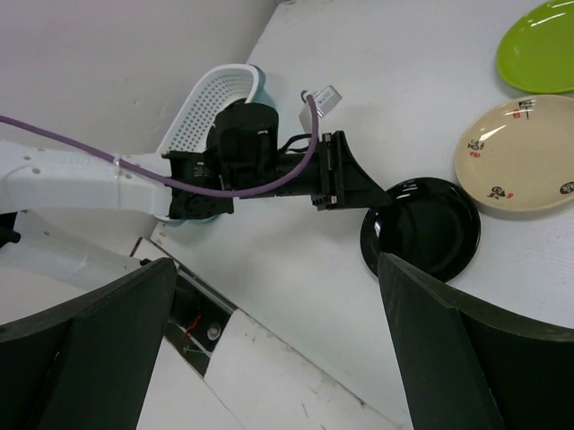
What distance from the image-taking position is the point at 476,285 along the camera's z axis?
389 mm

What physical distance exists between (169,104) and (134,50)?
0.131 meters

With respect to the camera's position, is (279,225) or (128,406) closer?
(128,406)

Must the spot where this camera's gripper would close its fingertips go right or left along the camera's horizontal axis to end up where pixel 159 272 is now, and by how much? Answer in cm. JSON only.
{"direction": "left", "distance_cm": 4.3}

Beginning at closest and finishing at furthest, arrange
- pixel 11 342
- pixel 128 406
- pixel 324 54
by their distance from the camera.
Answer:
pixel 11 342 → pixel 128 406 → pixel 324 54

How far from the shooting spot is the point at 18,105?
0.647 m

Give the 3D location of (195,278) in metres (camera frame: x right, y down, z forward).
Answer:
(-0.180, 0.118, 0.687)

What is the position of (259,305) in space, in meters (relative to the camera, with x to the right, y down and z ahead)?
(-0.046, 0.141, 0.564)

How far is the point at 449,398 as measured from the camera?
84mm

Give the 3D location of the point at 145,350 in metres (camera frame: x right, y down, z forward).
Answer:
(-0.048, 0.044, 0.117)

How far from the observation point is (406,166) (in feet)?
1.644

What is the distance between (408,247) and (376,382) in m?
0.167

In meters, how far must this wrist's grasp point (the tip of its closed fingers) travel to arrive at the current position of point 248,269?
0.471

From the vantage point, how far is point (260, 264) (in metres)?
0.597

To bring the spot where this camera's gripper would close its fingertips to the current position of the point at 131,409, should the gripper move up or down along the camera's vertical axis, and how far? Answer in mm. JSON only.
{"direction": "down", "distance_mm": 40}

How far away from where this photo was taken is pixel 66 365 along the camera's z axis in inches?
3.03

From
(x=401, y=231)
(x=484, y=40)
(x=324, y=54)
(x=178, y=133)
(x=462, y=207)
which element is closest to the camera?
(x=462, y=207)

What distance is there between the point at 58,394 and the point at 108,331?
0.021m

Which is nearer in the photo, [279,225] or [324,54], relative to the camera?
[279,225]

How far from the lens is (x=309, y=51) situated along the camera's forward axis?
75.0 centimetres

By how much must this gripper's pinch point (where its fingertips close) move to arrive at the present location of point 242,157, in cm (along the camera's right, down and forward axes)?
(-4.5, -8.6, 24.1)

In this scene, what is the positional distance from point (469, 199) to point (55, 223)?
77.0cm

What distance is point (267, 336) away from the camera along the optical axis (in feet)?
1.747

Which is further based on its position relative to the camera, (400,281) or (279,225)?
(279,225)

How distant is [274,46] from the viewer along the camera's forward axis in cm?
84.4

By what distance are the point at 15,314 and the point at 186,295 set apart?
0.400 meters

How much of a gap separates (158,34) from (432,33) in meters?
0.579
